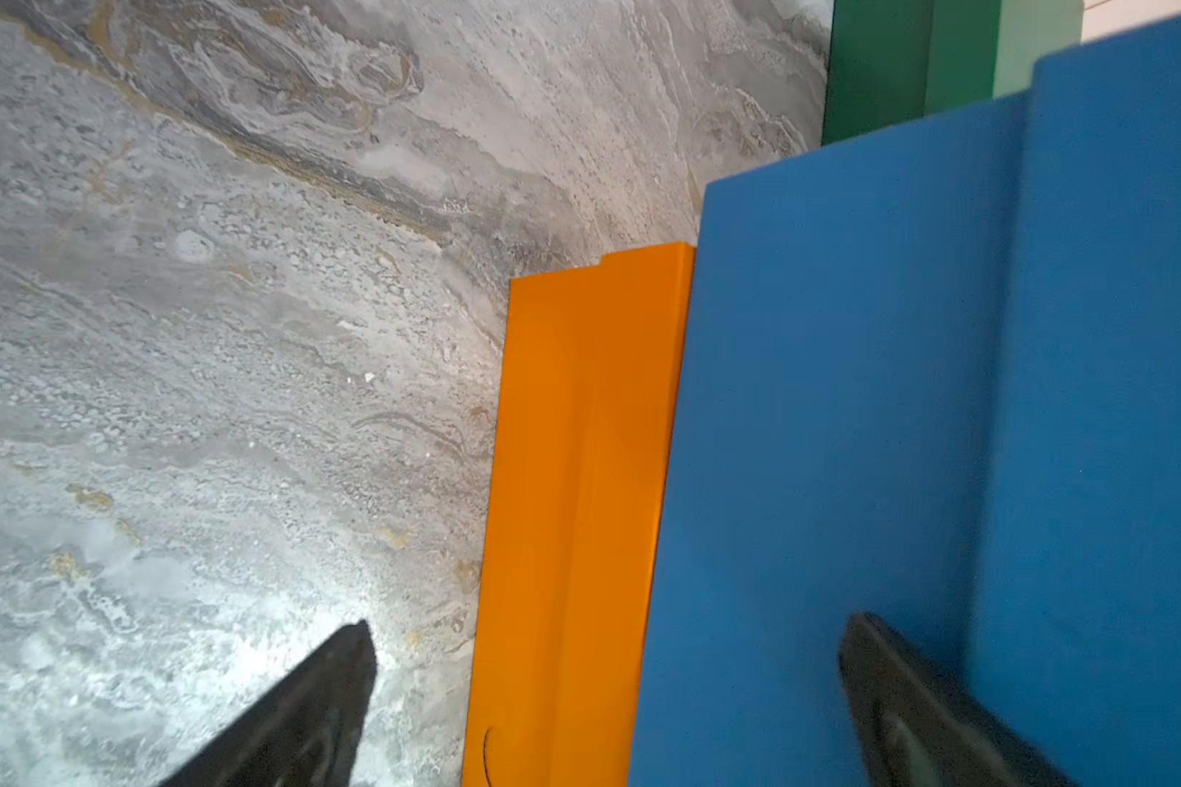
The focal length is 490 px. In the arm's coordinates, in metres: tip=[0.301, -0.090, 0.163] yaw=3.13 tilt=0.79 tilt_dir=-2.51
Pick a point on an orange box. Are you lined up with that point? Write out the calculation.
Orange box: at (594, 330)
Spot straight below the gripper: (395, 478)
Gap right in the image: about 0.048 m
Gap up in the image: about 0.059 m
Image right, in the arm's axes = (cos(yaw), sin(yaw)) = (cos(3.13), sin(3.13)) = (-1.000, 0.012)
Image up, in the arm's axes = (-sin(yaw), cos(yaw)) = (-0.012, -1.000)
Move = gap right * image right + gap up * image up = 0.048 * (-1.000, 0.012) + 0.059 * (-0.012, -1.000) = (-0.049, -0.058) m
New position = tip + move = (0.301, -0.090) + (-0.049, -0.058) = (0.252, -0.148) m
Length of the move = sqrt((-0.049)^2 + (-0.058)^2) = 0.076 m
Lined up (within 0.02 m)? 0.076 >= 0.02, so no
